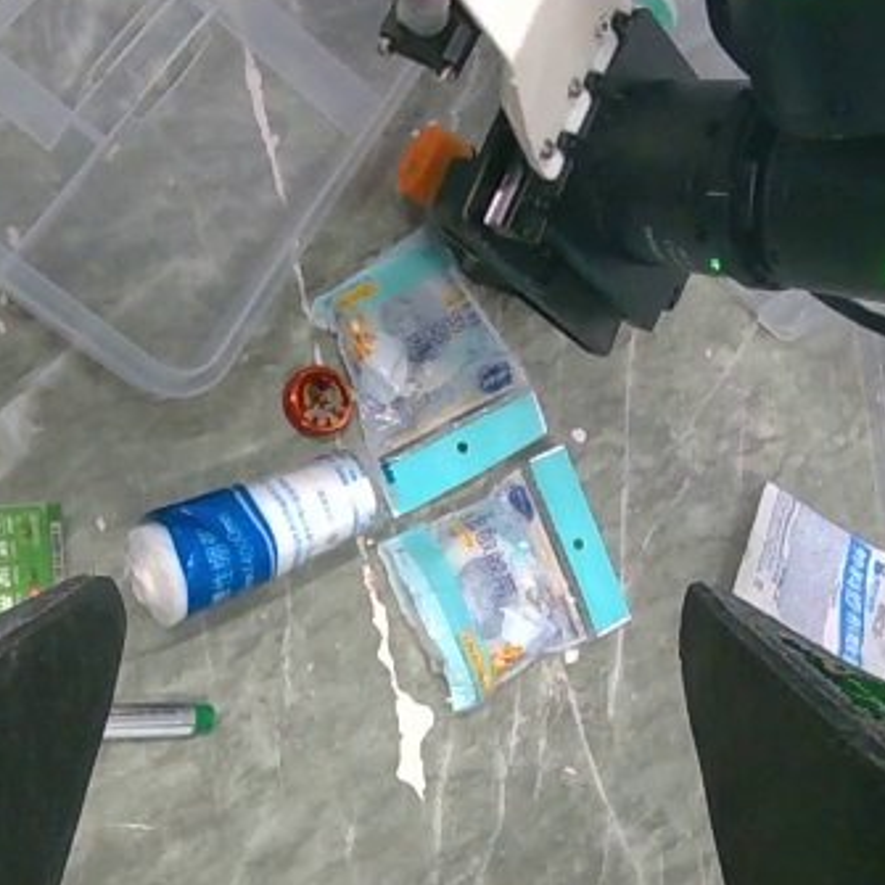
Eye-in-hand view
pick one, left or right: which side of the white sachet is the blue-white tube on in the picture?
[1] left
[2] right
[1]
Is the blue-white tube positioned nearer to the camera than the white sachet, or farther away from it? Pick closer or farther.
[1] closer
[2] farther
[1]
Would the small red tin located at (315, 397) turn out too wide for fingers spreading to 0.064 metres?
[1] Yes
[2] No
[2]
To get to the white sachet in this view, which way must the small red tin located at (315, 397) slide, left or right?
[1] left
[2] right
[2]
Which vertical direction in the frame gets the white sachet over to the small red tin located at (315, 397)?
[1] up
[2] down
[1]
